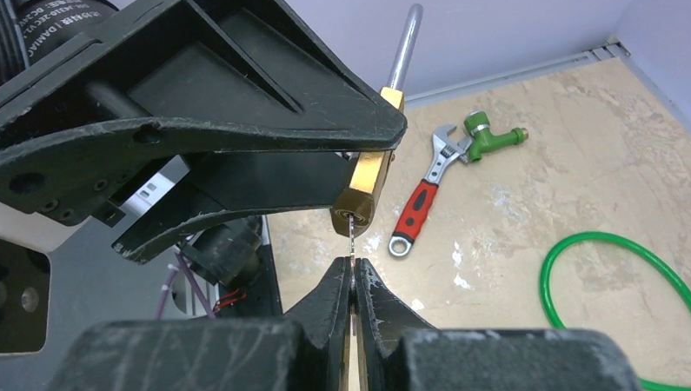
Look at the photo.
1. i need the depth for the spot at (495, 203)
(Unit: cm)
That's 57.1 centimeters.
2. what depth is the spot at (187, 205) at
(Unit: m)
About 0.178 meters.
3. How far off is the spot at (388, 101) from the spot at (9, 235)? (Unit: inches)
About 5.8 inches.
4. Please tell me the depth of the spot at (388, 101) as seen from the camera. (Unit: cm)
Approximately 14.2 centimeters.
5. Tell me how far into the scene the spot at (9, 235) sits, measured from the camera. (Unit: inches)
Its depth is about 5.5 inches.
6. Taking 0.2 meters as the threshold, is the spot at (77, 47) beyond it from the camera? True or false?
False.
